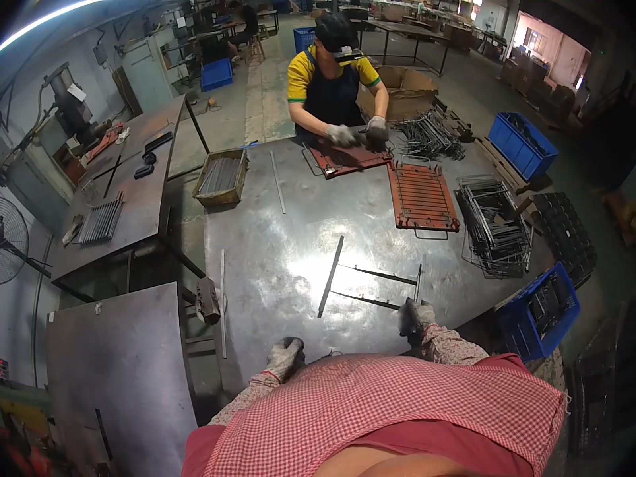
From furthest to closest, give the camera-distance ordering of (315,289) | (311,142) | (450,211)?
(311,142) > (450,211) > (315,289)

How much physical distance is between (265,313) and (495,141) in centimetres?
257.2

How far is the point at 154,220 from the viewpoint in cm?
73.6

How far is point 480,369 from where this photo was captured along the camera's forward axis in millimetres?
206

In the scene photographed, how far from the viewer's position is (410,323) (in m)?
0.633

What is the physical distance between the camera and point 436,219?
79.3 cm

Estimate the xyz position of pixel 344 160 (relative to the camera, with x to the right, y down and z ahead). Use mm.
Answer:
(106, -308, 937)

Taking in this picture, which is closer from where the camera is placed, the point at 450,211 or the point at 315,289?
the point at 315,289

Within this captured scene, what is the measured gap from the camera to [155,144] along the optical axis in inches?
38.33

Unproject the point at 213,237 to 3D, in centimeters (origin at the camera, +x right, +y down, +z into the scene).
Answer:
(-36.4, -0.4, 79.8)

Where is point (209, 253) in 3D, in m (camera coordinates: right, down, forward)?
(-0.367, 0.049, 0.775)

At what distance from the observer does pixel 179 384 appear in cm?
43.2

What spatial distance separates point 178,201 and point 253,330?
1672 mm

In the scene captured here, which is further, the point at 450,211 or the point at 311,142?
the point at 311,142

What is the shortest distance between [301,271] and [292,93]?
0.756m

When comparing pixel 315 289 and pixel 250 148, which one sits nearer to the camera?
pixel 315 289

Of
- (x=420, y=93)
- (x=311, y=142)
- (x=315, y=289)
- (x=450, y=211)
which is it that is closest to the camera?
(x=315, y=289)

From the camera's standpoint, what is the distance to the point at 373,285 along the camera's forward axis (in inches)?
27.55

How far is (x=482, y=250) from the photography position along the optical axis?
723 mm

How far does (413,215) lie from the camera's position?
31.46 inches

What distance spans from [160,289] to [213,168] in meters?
0.548

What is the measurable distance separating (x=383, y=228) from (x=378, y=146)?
1.268 ft

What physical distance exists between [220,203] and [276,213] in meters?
0.227
